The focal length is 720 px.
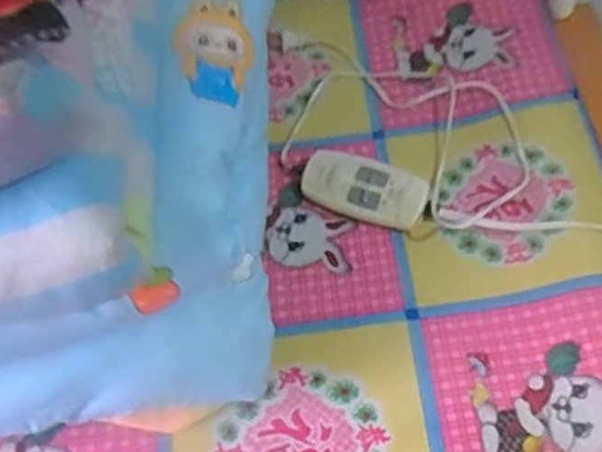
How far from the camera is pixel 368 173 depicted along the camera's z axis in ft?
2.250

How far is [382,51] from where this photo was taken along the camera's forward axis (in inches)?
32.34

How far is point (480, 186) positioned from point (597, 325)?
17.8 cm

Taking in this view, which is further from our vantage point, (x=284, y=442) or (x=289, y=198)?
(x=289, y=198)

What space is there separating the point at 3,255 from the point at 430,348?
358mm

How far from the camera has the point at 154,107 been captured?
0.458 m

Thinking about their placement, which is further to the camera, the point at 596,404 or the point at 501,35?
the point at 501,35

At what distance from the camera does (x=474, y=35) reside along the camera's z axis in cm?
78.7

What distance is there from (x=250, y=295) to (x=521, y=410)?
9.50 inches

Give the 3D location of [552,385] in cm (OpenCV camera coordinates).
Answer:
(21.0, 13.3, 58.1)

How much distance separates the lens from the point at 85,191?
1.309 feet

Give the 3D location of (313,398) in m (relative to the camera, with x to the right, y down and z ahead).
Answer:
(0.011, 0.144, 0.599)

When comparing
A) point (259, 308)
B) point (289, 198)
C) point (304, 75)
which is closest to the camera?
point (259, 308)

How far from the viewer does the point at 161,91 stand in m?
0.471

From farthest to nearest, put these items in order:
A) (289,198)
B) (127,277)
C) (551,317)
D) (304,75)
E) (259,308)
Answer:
(304,75) → (289,198) → (551,317) → (259,308) → (127,277)

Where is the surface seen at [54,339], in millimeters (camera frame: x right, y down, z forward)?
(-157, 74, 487)

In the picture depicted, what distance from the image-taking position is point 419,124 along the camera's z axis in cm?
75.5

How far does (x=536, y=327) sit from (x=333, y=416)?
0.191 meters

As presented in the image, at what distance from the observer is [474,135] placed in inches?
28.33

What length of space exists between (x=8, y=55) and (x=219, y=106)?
17.6 centimetres

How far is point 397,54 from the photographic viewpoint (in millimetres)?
814

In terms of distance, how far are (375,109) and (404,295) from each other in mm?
223
